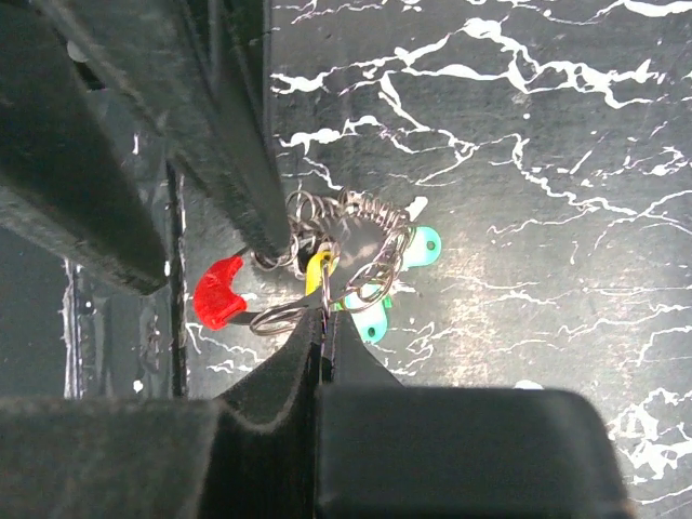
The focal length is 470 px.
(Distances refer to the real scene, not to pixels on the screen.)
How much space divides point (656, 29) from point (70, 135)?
0.308 metres

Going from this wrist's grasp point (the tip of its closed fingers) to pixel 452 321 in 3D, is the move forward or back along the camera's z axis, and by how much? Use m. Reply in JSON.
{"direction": "forward", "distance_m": 0.124}

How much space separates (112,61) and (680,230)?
0.981 feet

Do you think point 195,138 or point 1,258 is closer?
point 195,138

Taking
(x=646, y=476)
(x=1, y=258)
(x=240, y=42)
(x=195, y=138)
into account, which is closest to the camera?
(x=195, y=138)

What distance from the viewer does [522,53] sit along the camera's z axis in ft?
0.891

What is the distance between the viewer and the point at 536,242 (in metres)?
0.270

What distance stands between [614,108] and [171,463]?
0.306 meters

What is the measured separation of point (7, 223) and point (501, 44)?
10.63 inches

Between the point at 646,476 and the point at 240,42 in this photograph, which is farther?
the point at 646,476

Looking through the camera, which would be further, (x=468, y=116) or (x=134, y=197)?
(x=468, y=116)

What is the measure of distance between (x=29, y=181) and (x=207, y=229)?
208 millimetres

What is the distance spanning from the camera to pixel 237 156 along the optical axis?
84 mm

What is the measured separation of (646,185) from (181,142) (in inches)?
10.85

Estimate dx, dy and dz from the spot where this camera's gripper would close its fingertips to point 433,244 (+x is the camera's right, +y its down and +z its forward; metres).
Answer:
(0.057, -0.028, 0.126)

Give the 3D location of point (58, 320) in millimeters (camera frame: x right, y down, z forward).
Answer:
(-180, 38, 293)

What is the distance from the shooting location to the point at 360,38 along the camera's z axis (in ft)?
0.918

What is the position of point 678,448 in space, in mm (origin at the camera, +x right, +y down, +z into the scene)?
(190, 108, 262)

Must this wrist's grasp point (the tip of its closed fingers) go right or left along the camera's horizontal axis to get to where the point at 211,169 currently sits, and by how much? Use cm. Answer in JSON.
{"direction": "left", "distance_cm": 1.7}

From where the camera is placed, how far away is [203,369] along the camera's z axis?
11.26 inches

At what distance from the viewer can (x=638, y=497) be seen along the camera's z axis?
0.864 feet

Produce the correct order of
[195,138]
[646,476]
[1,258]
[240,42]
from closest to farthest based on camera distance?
[195,138], [240,42], [646,476], [1,258]

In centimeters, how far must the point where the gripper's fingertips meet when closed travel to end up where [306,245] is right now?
12.1

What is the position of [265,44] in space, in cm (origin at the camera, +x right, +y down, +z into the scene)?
(-1.7, -4.6, 10.0)

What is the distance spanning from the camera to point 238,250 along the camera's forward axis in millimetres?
284

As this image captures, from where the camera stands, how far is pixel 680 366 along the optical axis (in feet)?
0.861

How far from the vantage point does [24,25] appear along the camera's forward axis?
91 millimetres
